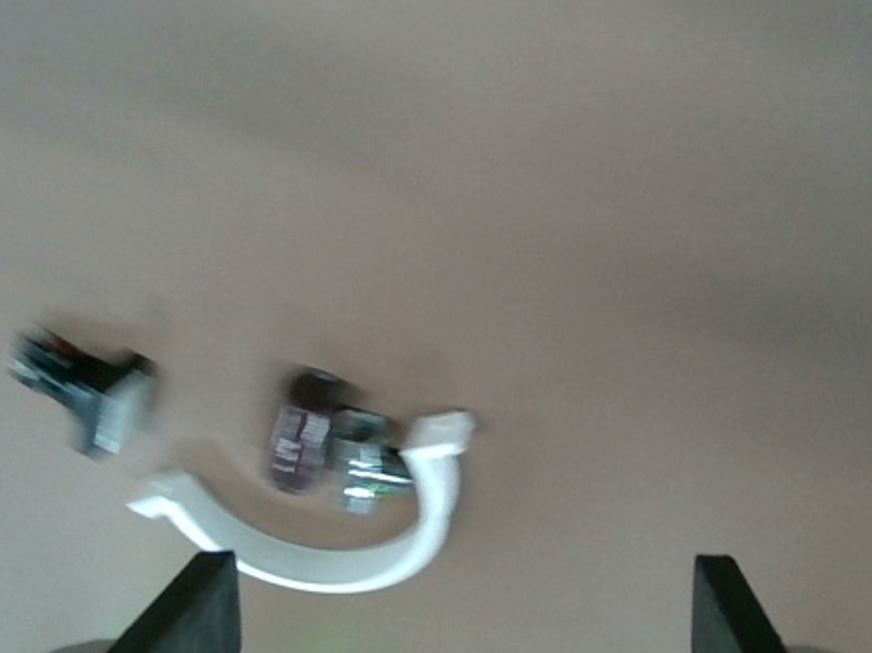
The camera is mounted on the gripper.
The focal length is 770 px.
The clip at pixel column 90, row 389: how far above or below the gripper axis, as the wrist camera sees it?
Up by 3 millimetres.
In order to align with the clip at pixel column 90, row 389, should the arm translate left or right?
Left.
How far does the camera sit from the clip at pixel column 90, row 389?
Approximately 373 millimetres.
